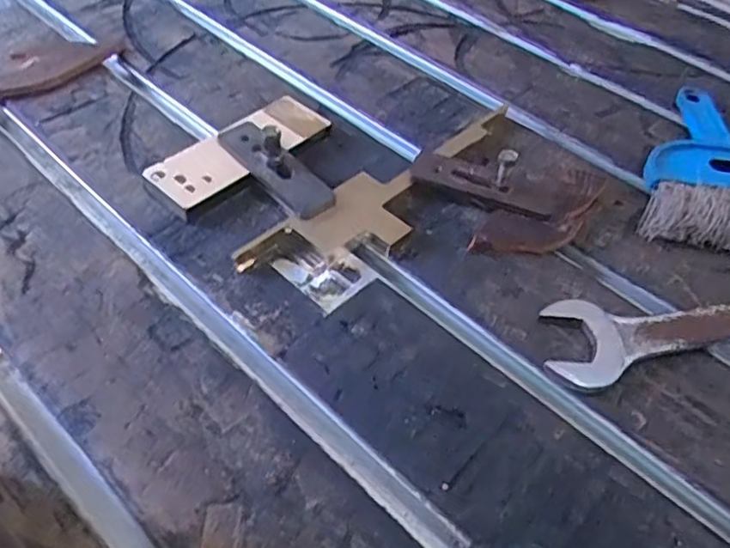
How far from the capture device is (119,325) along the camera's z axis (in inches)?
13.52

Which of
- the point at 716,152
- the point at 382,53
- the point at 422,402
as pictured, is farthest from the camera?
the point at 382,53

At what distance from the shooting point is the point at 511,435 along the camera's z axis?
0.312 metres

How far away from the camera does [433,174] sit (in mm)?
423

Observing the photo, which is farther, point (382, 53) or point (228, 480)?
point (382, 53)

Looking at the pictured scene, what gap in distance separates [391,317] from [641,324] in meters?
0.144

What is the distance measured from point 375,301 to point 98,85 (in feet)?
0.970

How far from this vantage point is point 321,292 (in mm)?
371

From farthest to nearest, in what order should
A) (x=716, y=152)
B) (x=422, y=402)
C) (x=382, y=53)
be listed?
(x=382, y=53), (x=716, y=152), (x=422, y=402)

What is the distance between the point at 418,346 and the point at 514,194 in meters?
0.134

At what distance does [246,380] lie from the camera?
1.078 ft

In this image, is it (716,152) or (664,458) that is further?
(716,152)

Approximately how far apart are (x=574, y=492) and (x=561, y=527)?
0.019m

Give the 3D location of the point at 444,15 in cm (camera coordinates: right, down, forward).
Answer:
(7.5, -24.3, 58.8)

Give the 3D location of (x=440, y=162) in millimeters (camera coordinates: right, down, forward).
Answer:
(51, -76, 426)

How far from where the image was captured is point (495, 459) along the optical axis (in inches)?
11.96

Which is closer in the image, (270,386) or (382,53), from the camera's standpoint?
(270,386)

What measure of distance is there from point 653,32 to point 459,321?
1.369 ft

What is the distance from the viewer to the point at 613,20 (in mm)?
610

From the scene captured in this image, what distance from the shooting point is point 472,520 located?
0.937ft

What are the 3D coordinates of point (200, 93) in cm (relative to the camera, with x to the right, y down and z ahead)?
(-13.0, -14.2, 49.1)

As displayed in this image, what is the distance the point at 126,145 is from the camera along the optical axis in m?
0.442

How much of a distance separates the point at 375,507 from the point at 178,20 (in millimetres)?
459
